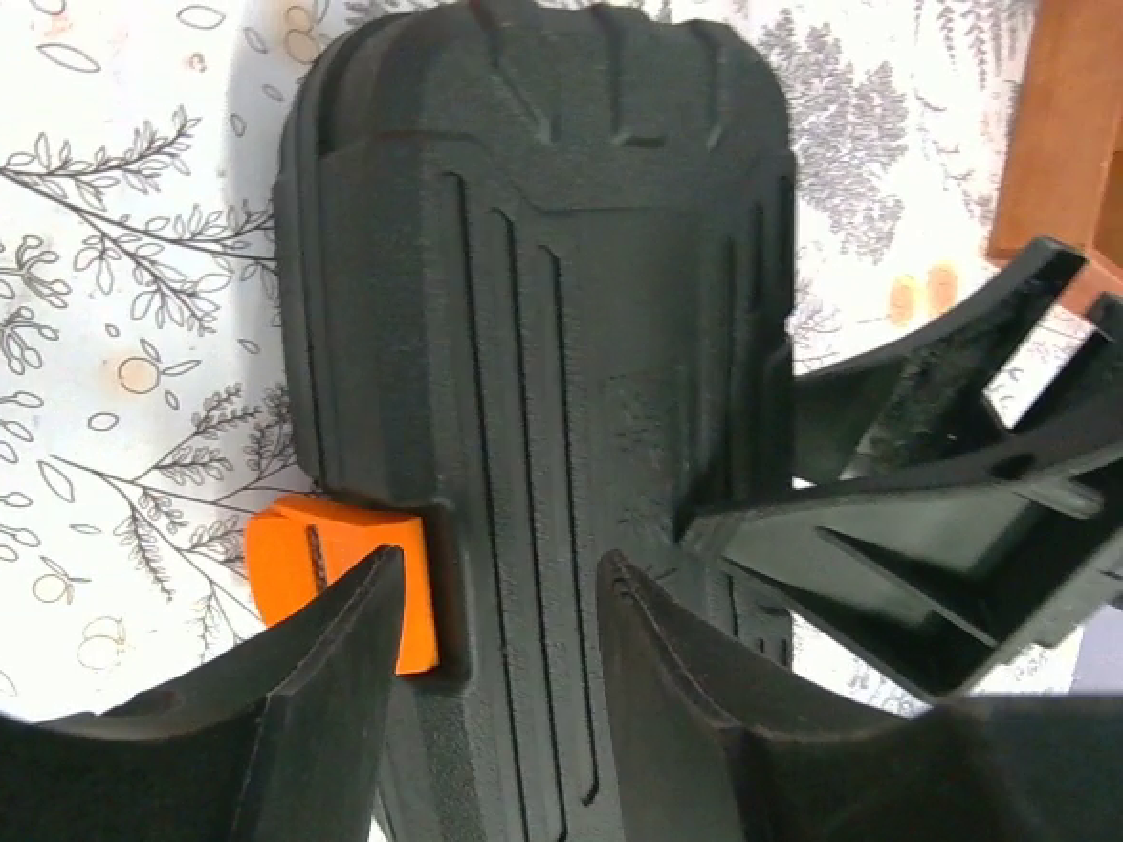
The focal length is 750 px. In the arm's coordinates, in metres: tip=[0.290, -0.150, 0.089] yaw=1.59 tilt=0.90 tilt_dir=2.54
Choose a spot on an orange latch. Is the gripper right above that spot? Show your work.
Orange latch: pixel (305, 540)
Spot straight below the gripper: (458, 545)
Error right in the image ~ -0.023 m
Error up in the image ~ -0.002 m
Image right, in the arm's axes = (cos(yaw), sin(yaw)) = (cos(1.59), sin(1.59)) = (-0.019, 1.000)
Image up, in the arm's axes = (-sin(yaw), cos(yaw)) = (-1.000, -0.019)
Move = error right * image right + error up * image up = -0.023 * (-0.019, 1.000) + (-0.002) * (-1.000, -0.019) = (0.002, -0.023) m
Goal = tip + move = (0.290, -0.150) + (0.002, -0.023) = (0.292, -0.173) m
Length of the move = sqrt(0.002**2 + (-0.023)**2) = 0.023 m
Lined up (within 0.02 m)? 0.023 >= 0.02, so no
